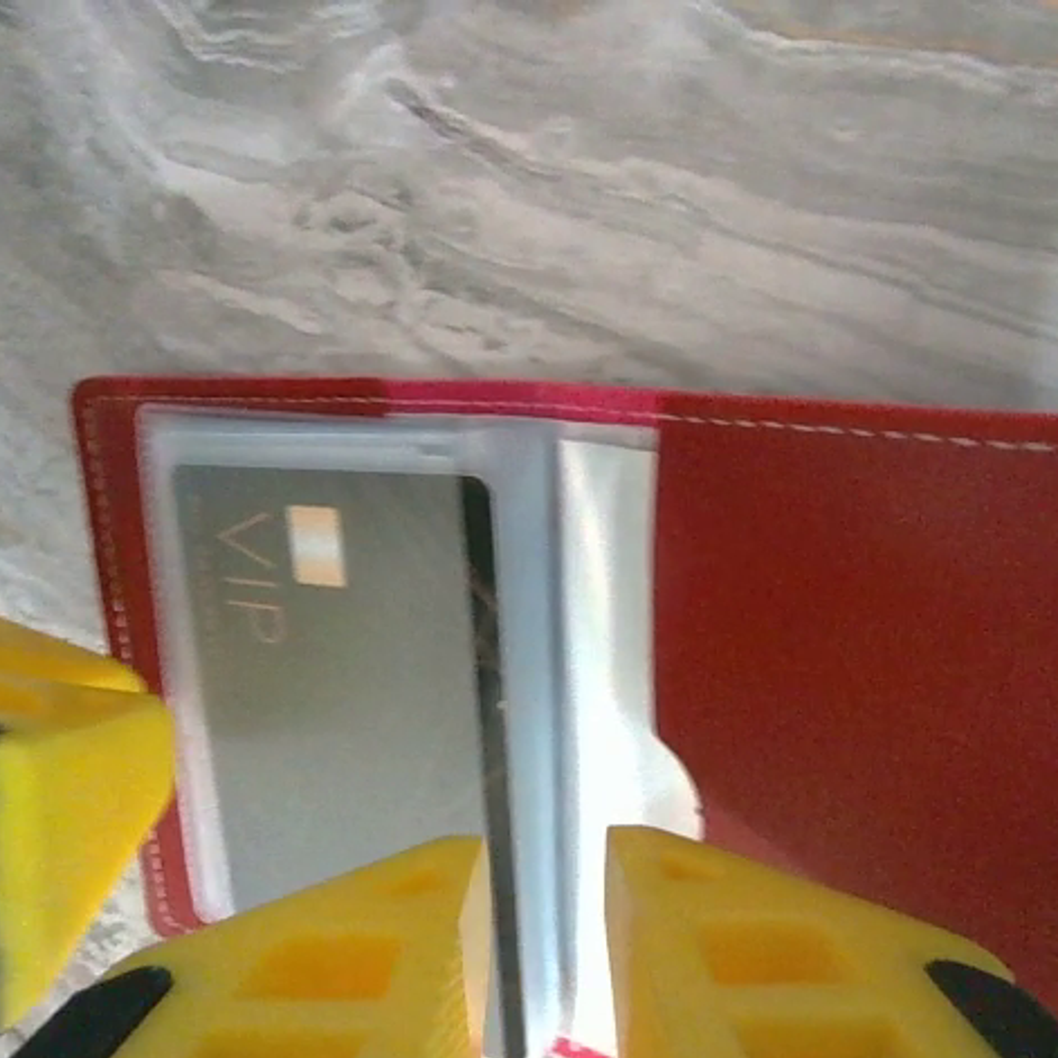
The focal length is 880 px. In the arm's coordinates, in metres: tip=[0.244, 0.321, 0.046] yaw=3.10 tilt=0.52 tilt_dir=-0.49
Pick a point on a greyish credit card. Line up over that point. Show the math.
Greyish credit card: pixel (338, 585)
Where the gripper would land: (635, 768)
Error right in the picture ≈ -0.039 m
Error up in the picture ≈ 0.023 m
Picture right, in the arm's axes = (cos(yaw), sin(yaw)) = (cos(3.10), sin(3.10)) = (-0.999, 0.042)
Picture up, in the arm's axes = (-sin(yaw), cos(yaw)) = (-0.042, -0.999)
Move = error right × picture right + error up × picture up = -0.039 × (-0.999, 0.042) + 0.023 × (-0.042, -0.999) = (0.038, -0.025) m
New position = tip + move = (0.244, 0.321) + (0.038, -0.025) = (0.282, 0.296) m
Distance to move = √(0.038² + (-0.025)²) = 0.045 m
Lined up before the move (within 0.02 m)? 0.045 ≥ 0.02, so no
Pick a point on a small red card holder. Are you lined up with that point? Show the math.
Small red card holder: pixel (955, 634)
Where the gripper would land: (635, 768)
Error right in the picture ≈ 0.037 m
Error up in the picture ≈ 0.024 m
Picture right, in the arm's axes = (cos(yaw), sin(yaw)) = (cos(3.10), sin(3.10)) = (-0.999, 0.042)
Picture up, in the arm's axes = (-sin(yaw), cos(yaw)) = (-0.042, -0.999)
Move = error right × picture right + error up × picture up = 0.037 × (-0.999, 0.042) + 0.024 × (-0.042, -0.999) = (-0.038, -0.022) m
New position = tip + move = (0.244, 0.321) + (-0.038, -0.022) = (0.206, 0.299) m
Distance to move = √((-0.038)² + (-0.022)²) = 0.044 m
Lined up (within 0.02 m)? 0.044 ≥ 0.02, so no
